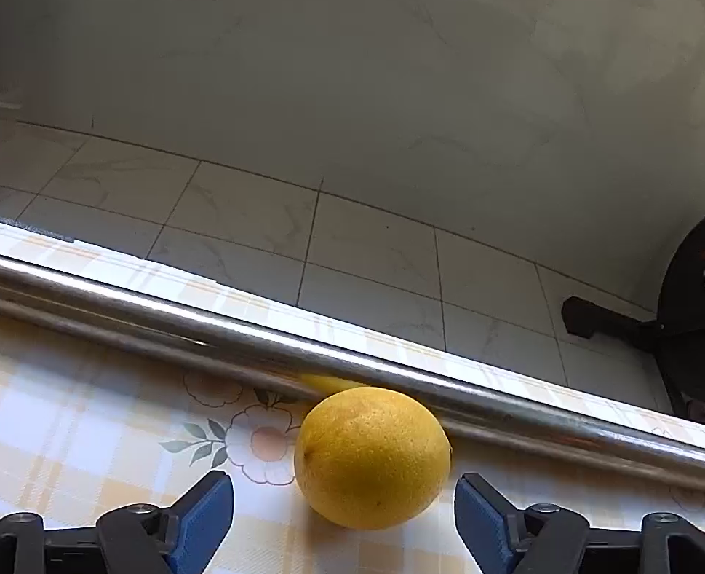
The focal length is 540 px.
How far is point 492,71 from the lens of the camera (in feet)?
3.550

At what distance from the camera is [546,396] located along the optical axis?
0.322 meters

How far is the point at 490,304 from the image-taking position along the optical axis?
1.207 m

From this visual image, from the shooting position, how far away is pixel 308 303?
3.347 feet

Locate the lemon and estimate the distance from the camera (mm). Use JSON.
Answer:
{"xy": [372, 456], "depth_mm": 180}

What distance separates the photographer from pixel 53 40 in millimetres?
1041

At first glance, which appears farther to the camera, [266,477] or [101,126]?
[101,126]

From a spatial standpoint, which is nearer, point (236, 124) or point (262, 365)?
point (262, 365)

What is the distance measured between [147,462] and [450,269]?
1106 mm

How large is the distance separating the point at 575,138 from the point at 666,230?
387 mm

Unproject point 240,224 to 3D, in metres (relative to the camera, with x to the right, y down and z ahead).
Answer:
(-0.235, -0.134, 1.131)

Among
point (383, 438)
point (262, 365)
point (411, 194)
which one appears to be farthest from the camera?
point (411, 194)

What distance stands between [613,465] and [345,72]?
1.030 m

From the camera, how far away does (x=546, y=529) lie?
0.089 metres

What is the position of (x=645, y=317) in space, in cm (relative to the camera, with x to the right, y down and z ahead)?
(83.9, 6.8, 140.0)

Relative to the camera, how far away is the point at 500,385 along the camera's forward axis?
31.5 cm

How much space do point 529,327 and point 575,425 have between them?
0.980m

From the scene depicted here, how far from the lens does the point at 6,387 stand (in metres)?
0.197
